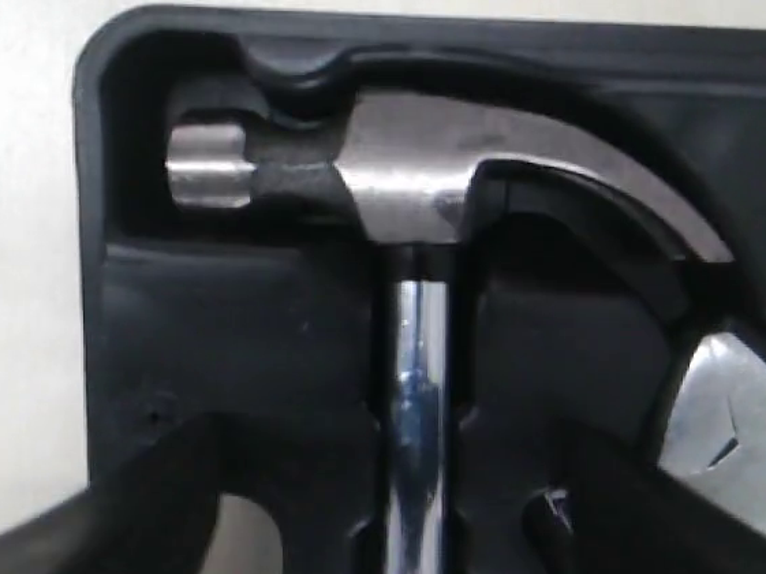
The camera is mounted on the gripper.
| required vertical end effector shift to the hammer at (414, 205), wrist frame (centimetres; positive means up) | +4.9 |
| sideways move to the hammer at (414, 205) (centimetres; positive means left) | -0.5 |
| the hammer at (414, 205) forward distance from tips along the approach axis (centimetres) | 1.2 |
